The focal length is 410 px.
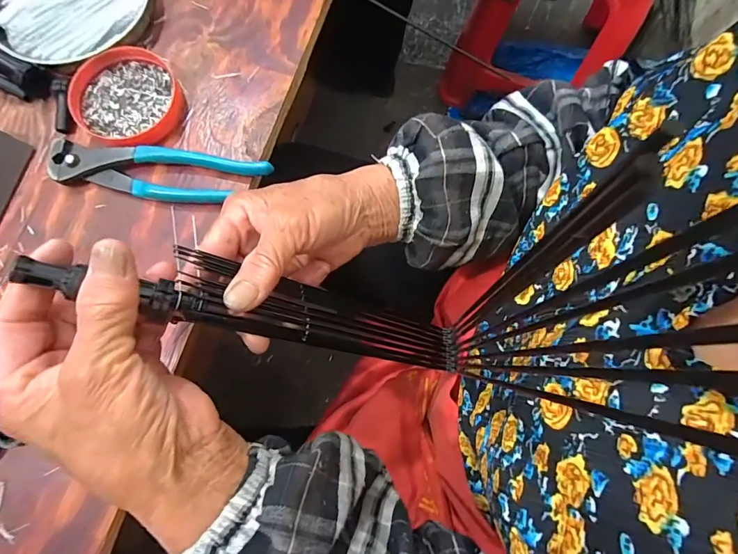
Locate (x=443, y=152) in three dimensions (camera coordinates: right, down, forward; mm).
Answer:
(49, -81, 266)

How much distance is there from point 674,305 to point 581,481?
0.269 ft

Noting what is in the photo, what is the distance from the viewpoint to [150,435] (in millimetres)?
172

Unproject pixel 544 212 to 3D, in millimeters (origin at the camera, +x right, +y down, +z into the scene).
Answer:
(109, -40, 253)

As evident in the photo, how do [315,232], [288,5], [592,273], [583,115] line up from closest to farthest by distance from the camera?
[592,273] → [315,232] → [583,115] → [288,5]

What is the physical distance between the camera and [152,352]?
24.1cm

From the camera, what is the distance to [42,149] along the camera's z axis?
320 millimetres

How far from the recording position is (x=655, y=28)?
132.8cm

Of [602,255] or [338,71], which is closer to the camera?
[602,255]

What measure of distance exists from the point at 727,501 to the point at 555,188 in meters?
0.173

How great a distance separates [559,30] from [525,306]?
1.387m

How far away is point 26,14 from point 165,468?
0.399 meters

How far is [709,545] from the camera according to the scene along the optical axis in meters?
0.126

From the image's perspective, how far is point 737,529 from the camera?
0.398ft

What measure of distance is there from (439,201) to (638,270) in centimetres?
12.6

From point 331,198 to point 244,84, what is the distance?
0.160 metres

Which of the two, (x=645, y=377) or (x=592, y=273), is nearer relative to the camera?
(x=645, y=377)

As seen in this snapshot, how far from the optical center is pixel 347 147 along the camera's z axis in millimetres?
1225

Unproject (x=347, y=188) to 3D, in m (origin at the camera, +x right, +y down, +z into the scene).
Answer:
(-0.014, -0.057, 0.265)

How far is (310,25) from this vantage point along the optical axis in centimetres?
35.1

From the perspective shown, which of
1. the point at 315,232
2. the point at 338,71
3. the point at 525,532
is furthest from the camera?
the point at 338,71

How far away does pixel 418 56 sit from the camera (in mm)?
1281

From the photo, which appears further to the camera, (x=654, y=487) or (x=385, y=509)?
(x=385, y=509)
